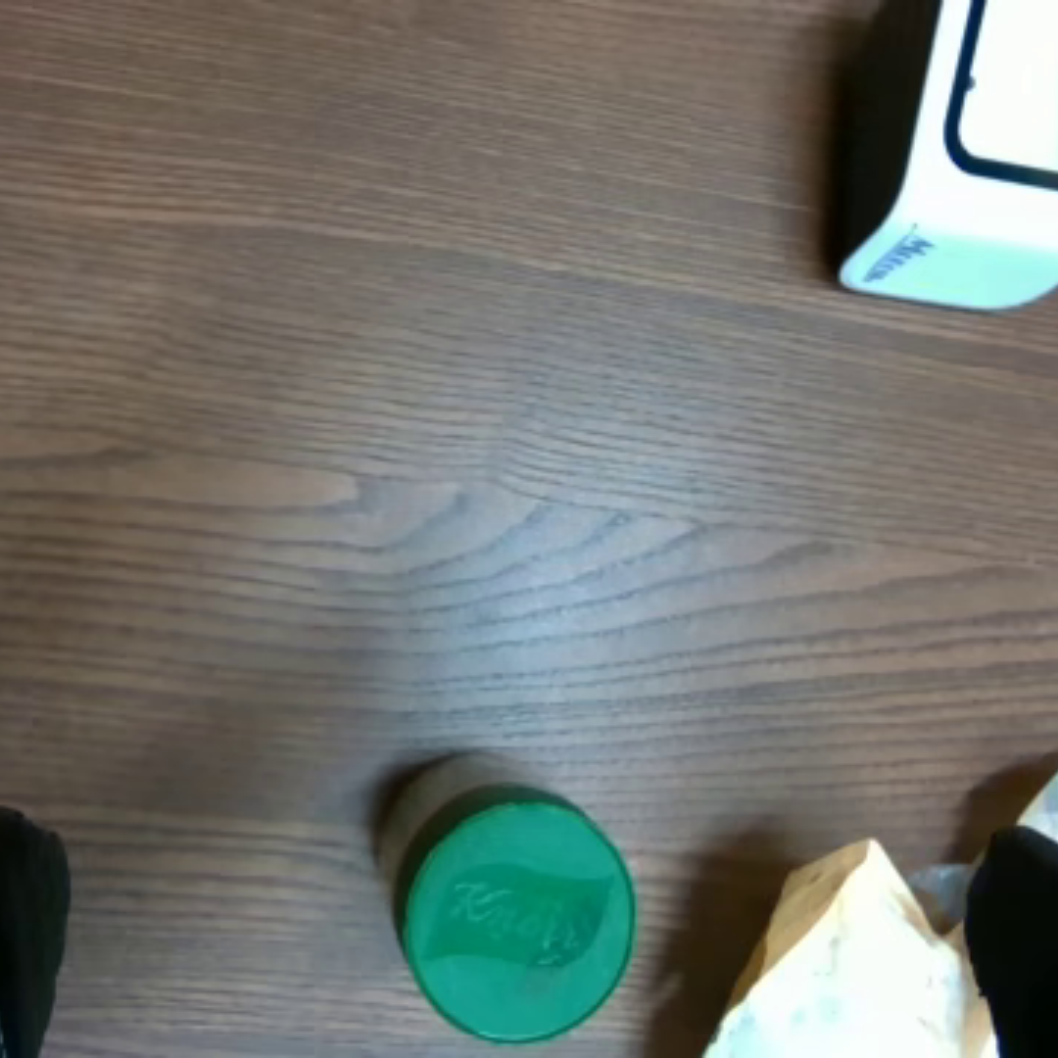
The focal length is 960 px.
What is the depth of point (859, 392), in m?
0.387
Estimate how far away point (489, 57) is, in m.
0.367
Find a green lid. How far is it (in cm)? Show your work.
Position in the image: (518, 897)
Opposite edges: (417, 867), (625, 971)
Span in pixels = √((625 − 417)² + (971 − 867)²) = 233 px
Actual span ≈ 6.6 cm
Depth = focal length × actual span ÷ span in pixels = 960 × 6.6 ÷ 233 = 27.2 cm
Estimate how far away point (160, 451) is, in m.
0.332
